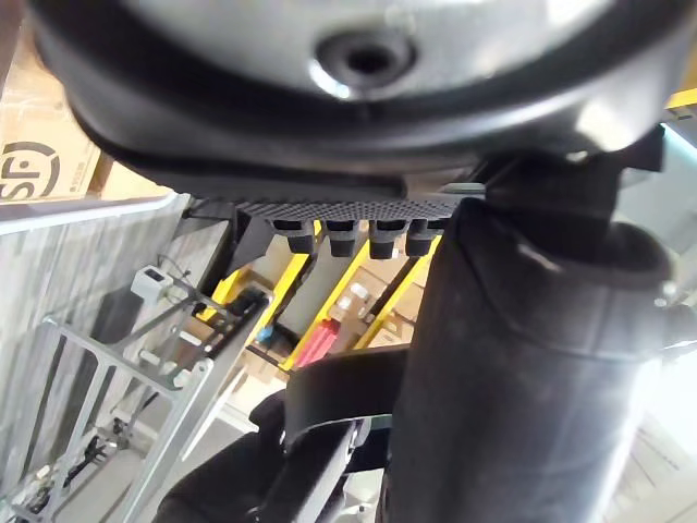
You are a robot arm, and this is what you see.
Prompt: Say the depth of the spot at pixel (x=304, y=500).
Response: 13.2 cm

Prompt: Check whether the distance from the camera to the spot at pixel (x=354, y=359) exceeds 7.6 cm.
Response: Yes

Prompt: What distance separates the spot at pixel (x=210, y=159) from the camera?
Response: 5.3 cm

Prompt: Please compare the spot at pixel (x=440, y=256) and the spot at pixel (x=298, y=211) and say which is nearer to the camera.
Response: The spot at pixel (x=440, y=256)

Prompt: Quick check: how far is the spot at pixel (x=269, y=55) from the spot at pixel (x=304, y=500)?
Response: 15.1 cm

Prompt: What's the depth of the spot at pixel (x=269, y=55) in this frame?
Response: 3.8 cm

Prompt: From where this photo was taken, how far away is the spot at pixel (x=603, y=160)?
Response: 4.6 cm

Prompt: How much is the distance from the spot at pixel (x=440, y=256) to the spot at pixel (x=354, y=359)?
Response: 9.9 cm

